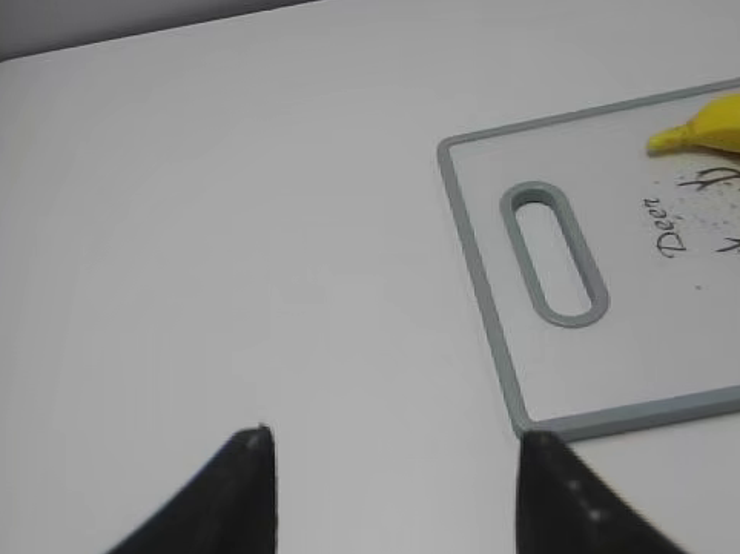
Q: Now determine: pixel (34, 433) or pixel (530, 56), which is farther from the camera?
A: Of pixel (34, 433) and pixel (530, 56), the camera is farther from pixel (530, 56).
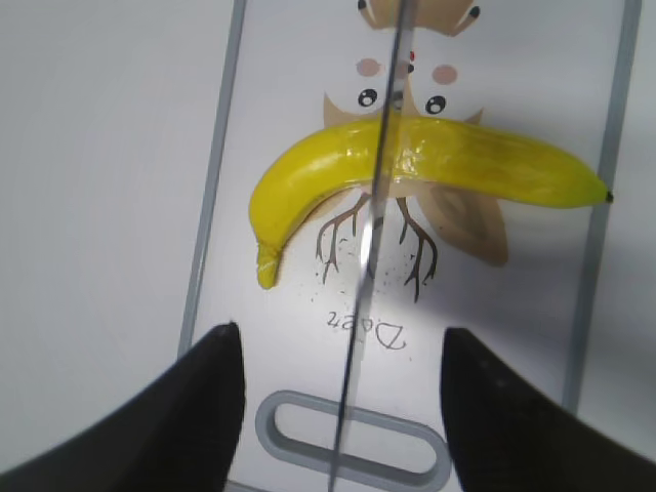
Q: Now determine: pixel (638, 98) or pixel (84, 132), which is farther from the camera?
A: Of pixel (638, 98) and pixel (84, 132), the camera is farther from pixel (84, 132).
